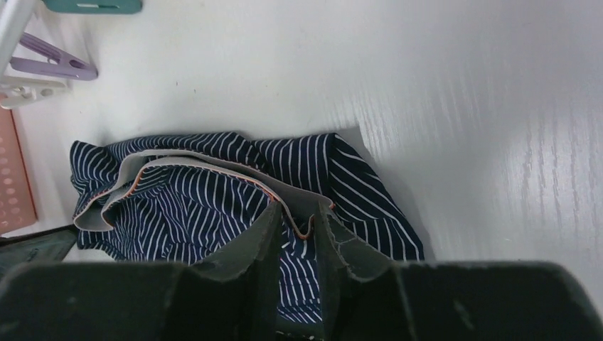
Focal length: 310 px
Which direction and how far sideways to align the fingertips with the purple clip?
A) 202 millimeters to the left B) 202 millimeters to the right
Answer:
A) 202 millimeters to the left
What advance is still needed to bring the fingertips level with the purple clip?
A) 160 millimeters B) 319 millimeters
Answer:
A) 160 millimeters
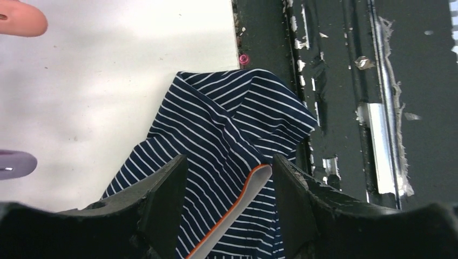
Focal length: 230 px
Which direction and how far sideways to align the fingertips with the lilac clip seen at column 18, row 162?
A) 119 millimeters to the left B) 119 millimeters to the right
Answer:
A) 119 millimeters to the left
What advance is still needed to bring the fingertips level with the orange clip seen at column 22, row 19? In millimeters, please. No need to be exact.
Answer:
24 millimeters
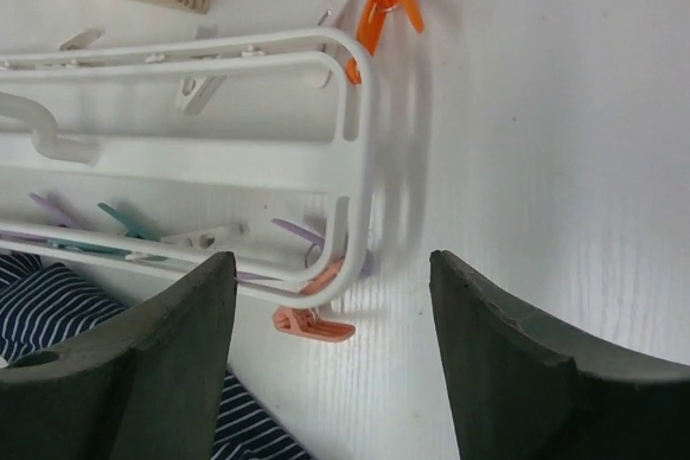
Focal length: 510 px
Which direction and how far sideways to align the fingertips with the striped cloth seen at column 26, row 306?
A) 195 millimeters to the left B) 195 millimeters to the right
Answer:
A) 195 millimeters to the left
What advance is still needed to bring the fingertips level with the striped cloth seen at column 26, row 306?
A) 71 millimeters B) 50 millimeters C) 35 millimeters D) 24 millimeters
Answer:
A) 71 millimeters
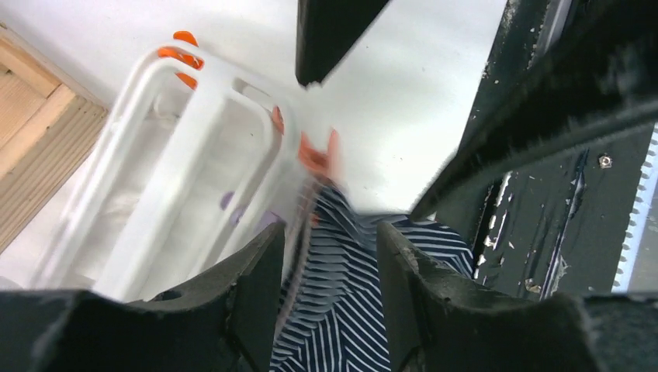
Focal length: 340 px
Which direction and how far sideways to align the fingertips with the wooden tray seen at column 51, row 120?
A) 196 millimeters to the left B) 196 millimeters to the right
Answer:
A) 196 millimeters to the left
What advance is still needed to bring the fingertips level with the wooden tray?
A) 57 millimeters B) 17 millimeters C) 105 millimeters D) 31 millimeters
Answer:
C) 105 millimeters
